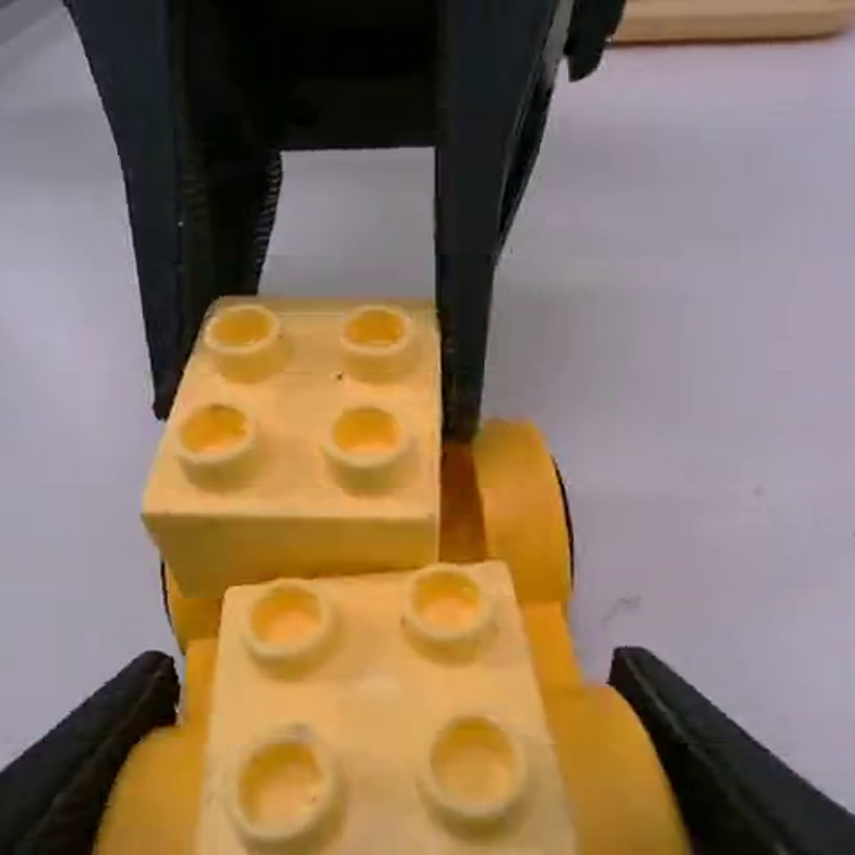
For the TCP to reach the block seen at (298, 458), what translation is needed in the TCP frame?
Answer: Travel 0.012 meters left, 0.037 meters up and 0.003 meters back.
